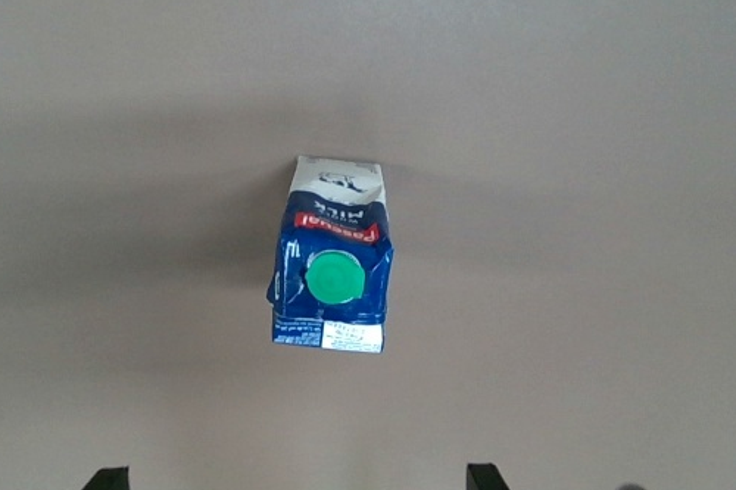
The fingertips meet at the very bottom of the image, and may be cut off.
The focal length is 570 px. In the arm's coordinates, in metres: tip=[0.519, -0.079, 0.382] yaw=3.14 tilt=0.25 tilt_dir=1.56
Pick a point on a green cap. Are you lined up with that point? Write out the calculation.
Green cap: at (334, 272)
Going straight down, the gripper lands at: (314, 251)
Offset right in the image ≈ 0.012 m
Offset up in the image ≈ -0.012 m
Image right, in the arm's axes = (cos(yaw), sin(yaw)) = (cos(3.14), sin(3.14)) = (-1.000, 0.002)
Image up, in the arm's axes = (-sin(yaw), cos(yaw)) = (-0.002, -1.000)
Move = offset right × image right + offset up × image up = 0.012 × (-1.000, 0.002) + (-0.012) × (-0.002, -1.000) = (-0.012, 0.012) m
Goal = tip + move = (0.519, -0.079) + (-0.012, 0.012) = (0.507, -0.067) m
Distance to move = √((-0.012)² + 0.012²) = 0.017 m
Lined up (within 0.02 m)? 0.017 < 0.02, so yes
